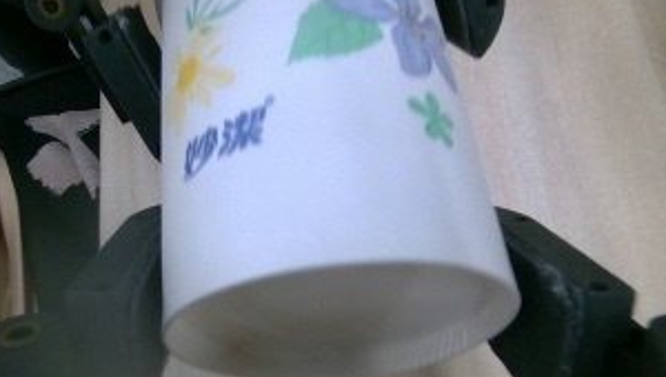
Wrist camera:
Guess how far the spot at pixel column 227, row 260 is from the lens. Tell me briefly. Somewhere near 5.7 cm.
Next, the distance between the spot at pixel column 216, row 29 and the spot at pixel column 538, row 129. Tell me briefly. Looks like 12.2 cm.
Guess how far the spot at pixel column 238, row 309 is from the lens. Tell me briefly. Somewhere near 6.4 cm.
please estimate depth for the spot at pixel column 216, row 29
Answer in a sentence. Its depth is about 6.6 cm.
